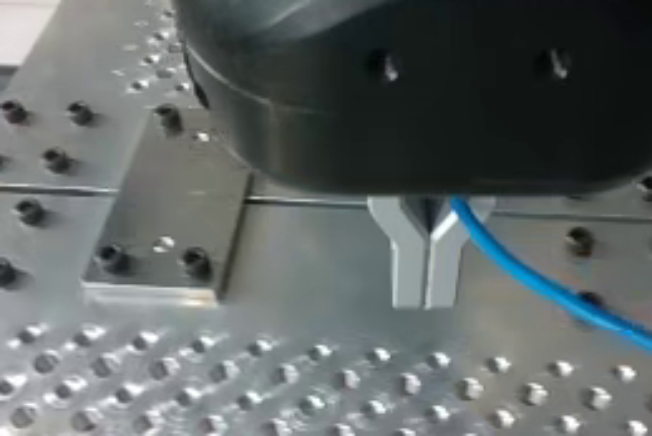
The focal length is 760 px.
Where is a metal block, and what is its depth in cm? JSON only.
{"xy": [177, 210], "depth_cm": 29.6}
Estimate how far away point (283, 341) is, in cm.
26.1
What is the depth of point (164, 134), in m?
0.33
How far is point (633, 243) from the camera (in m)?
0.29
